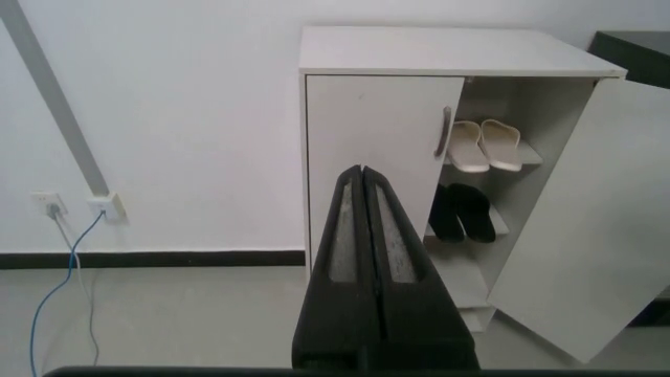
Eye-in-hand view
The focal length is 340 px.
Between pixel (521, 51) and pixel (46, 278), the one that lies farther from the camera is pixel (46, 278).
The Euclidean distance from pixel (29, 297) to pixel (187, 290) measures 19 inches.
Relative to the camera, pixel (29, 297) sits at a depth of 41 inches.
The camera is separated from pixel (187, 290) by 42 inches.
